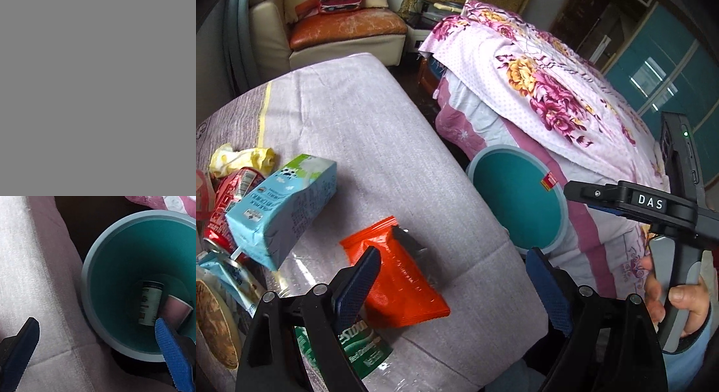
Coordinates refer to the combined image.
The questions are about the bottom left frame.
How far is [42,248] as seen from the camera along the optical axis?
0.265 meters

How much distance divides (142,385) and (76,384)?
14.0 centimetres

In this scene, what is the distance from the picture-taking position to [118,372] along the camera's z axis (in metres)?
0.269

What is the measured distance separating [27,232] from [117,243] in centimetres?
15.6

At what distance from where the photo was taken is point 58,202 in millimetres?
990

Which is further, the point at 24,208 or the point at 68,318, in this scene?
the point at 24,208

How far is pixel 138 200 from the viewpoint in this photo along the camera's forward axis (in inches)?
22.31

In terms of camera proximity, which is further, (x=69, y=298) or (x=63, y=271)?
(x=63, y=271)

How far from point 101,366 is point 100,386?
30 millimetres

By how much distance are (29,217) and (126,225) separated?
0.169 meters

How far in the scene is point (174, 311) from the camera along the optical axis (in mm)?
407

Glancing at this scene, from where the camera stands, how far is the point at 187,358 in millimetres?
75

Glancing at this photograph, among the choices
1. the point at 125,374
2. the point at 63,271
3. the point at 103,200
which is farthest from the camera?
the point at 103,200

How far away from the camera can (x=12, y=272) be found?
0.265 m

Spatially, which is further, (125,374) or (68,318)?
(125,374)

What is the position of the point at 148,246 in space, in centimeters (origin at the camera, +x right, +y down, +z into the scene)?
(9.9, -9.2, 34.3)

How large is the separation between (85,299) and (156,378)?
21.0 cm

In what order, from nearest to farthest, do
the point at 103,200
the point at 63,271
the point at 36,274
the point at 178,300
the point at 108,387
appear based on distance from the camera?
the point at 108,387
the point at 36,274
the point at 63,271
the point at 178,300
the point at 103,200

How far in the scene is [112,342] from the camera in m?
0.249

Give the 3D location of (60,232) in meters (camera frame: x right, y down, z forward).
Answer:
(-0.077, -0.124, 0.355)

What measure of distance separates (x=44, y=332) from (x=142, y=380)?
196 millimetres

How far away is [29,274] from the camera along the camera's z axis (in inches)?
9.86

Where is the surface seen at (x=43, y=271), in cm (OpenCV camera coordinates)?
(-7.6, -3.0, 24.6)
